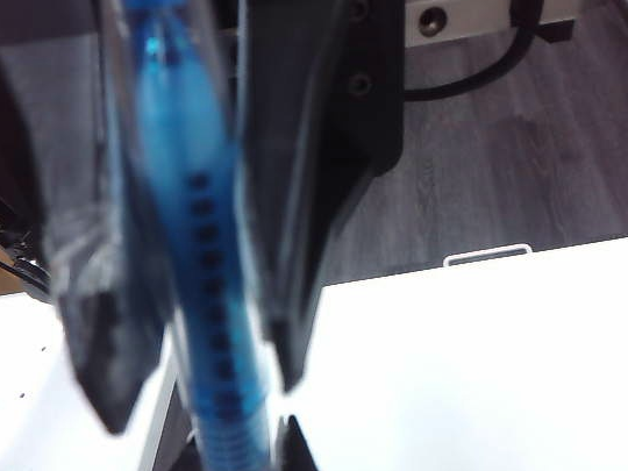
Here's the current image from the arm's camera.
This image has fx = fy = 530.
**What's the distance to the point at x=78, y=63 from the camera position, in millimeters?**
82 millimeters

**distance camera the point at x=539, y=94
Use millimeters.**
1813 millimeters

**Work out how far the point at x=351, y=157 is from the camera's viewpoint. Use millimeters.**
120 millimeters

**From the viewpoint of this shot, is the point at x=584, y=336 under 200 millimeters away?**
no

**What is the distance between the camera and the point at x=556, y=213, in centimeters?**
146.0 centimeters

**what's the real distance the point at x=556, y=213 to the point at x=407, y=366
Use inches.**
44.7 inches

